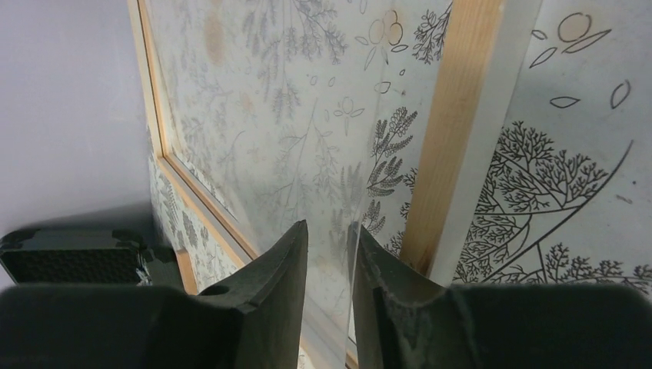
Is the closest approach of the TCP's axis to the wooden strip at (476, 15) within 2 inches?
no
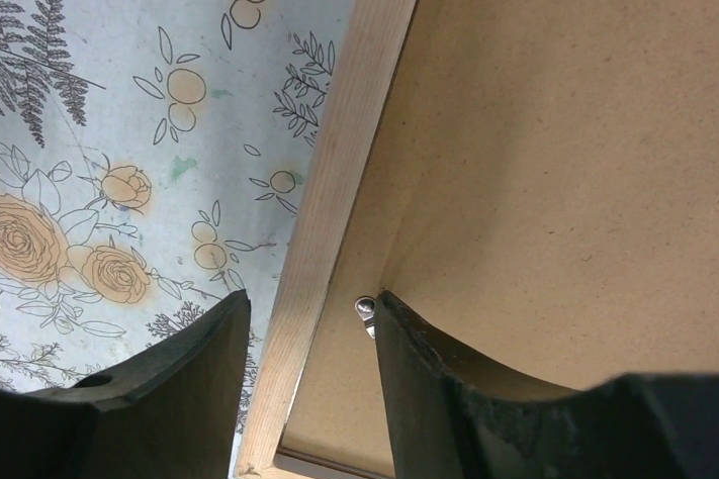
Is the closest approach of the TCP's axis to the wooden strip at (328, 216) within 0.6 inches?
no
